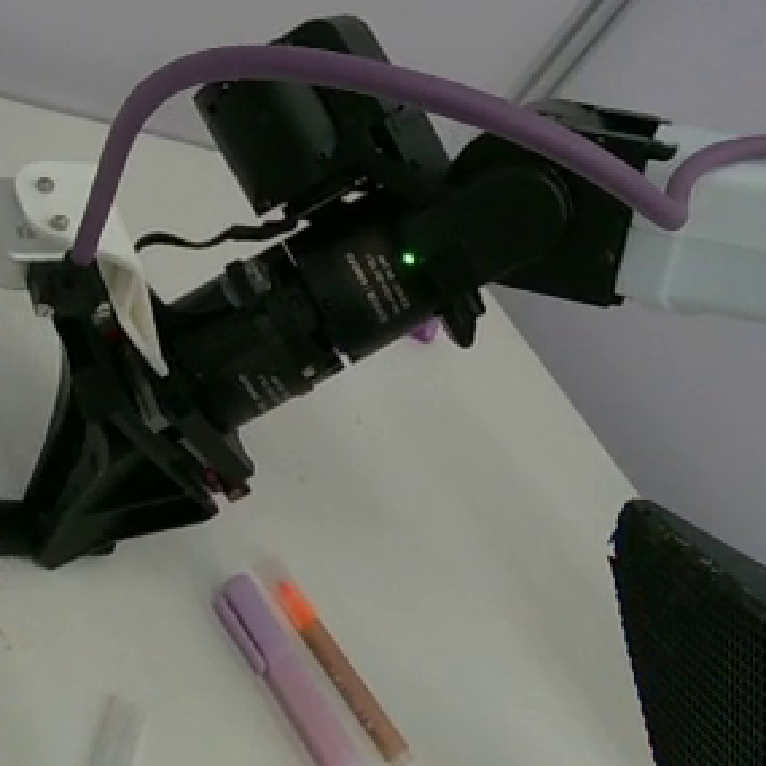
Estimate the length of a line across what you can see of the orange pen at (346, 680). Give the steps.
True span ≈ 11.6 cm
Edge pixels: (269, 567), (405, 765)
Span in the image = √((405 - 269)² + (765 - 567)²) = 240 px
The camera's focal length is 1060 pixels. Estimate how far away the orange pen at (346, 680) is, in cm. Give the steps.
Depth = focal length × true span / span in the image = 1060 × 11.6 / 240 = 51.2 cm
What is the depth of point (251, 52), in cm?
34.8
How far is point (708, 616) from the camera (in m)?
0.113
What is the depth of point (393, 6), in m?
0.846
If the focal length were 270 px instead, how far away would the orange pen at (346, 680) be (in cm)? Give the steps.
Depth = focal length × true span / span in the image = 270 × 11.6 / 240 = 13.1 cm
